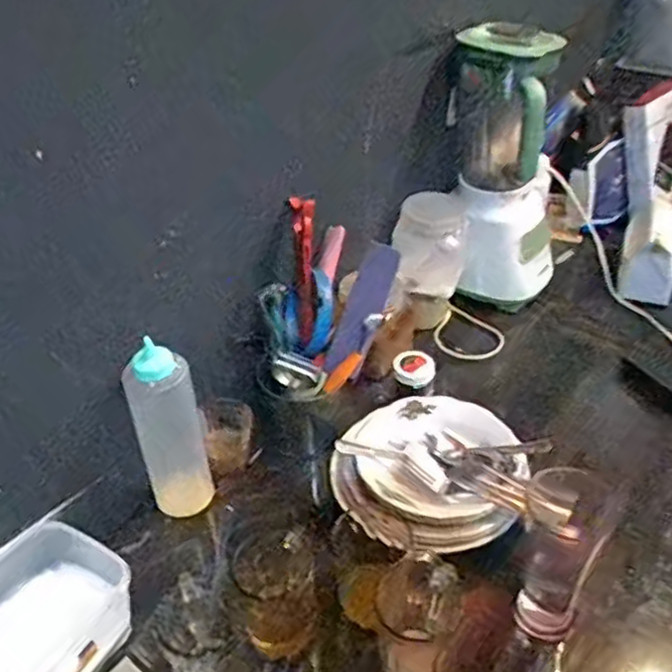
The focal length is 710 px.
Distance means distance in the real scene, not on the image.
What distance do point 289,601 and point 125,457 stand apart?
24.4 centimetres

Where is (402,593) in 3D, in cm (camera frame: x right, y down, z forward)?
(6.7, 25.7, 71.1)

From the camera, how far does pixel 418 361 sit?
95.8 cm

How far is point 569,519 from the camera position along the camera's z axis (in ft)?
2.421

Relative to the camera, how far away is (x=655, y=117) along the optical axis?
1.288 meters

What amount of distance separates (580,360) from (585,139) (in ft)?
1.710

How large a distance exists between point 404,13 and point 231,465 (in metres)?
0.591

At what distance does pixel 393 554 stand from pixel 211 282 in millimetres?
355

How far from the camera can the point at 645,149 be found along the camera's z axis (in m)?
1.306

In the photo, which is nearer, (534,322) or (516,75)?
(516,75)

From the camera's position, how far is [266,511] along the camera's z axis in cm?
91.0

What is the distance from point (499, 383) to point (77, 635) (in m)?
0.685

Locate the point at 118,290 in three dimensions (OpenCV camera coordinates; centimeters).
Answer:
(-22.9, -4.8, 74.8)

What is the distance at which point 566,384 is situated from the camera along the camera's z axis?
1.056 meters

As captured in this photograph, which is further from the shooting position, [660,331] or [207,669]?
[660,331]

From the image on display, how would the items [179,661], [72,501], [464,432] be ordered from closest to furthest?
[179,661]
[72,501]
[464,432]

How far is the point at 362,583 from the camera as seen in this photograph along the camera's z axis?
0.719m

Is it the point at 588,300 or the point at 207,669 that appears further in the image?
the point at 588,300

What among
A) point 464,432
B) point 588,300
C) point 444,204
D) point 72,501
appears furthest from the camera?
point 588,300

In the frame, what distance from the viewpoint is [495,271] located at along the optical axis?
1.110 metres

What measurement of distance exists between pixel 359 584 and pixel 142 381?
30.4 cm

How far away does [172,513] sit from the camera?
2.783 feet

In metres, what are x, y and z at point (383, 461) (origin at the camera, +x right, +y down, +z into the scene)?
(0.055, 0.144, 0.820)
